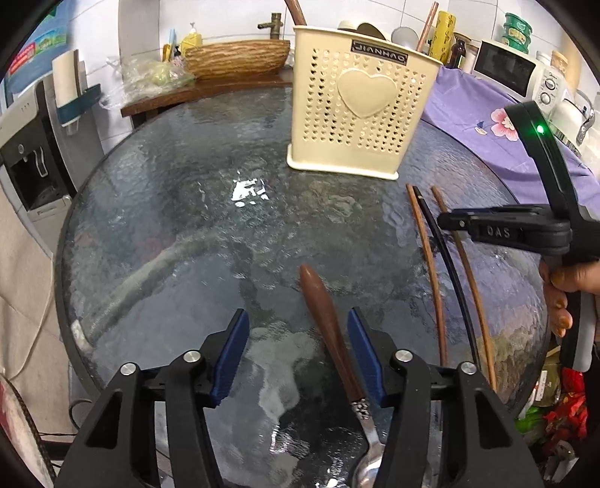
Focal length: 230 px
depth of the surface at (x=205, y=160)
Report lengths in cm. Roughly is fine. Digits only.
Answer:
25
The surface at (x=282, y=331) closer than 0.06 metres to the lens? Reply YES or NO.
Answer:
NO.
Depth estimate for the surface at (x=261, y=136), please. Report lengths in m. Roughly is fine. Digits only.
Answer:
0.30
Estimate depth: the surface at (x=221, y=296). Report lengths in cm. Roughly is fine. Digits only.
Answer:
15
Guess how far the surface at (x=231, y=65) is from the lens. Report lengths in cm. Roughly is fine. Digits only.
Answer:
51
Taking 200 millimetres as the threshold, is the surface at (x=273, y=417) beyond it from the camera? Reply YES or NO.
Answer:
NO.
